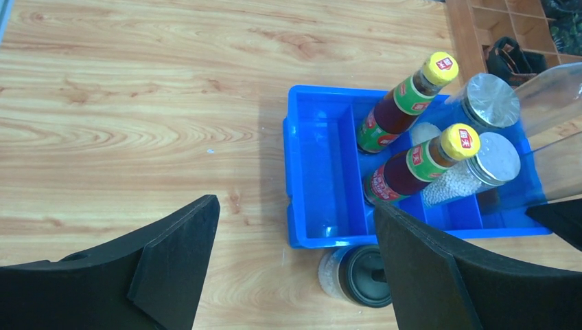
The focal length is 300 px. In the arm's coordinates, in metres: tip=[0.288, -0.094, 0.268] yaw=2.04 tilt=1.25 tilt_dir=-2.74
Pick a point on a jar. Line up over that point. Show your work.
Jar: at (357, 275)
Going straight down, the gripper lands at: (257, 252)
Error right in the image: about 0.091 m
Error up in the image: about -0.028 m
Image right, in the arm's axes = (cos(yaw), sin(yaw)) = (cos(2.04), sin(2.04)) = (-0.452, 0.892)
Image up, in the arm's axes = (-sin(yaw), cos(yaw)) = (-0.892, -0.452)
Move = error right * image right + error up * image up = 0.091 * (-0.452, 0.892) + (-0.028) * (-0.892, -0.452) = (-0.016, 0.094) m
Goal = tip + move = (0.288, -0.094) + (-0.016, 0.094) = (0.272, 0.000) m
Length of the move = sqrt((-0.016)^2 + 0.094^2) = 0.095 m
Lined up already (within 0.02 m)? 0.095 >= 0.02, so no
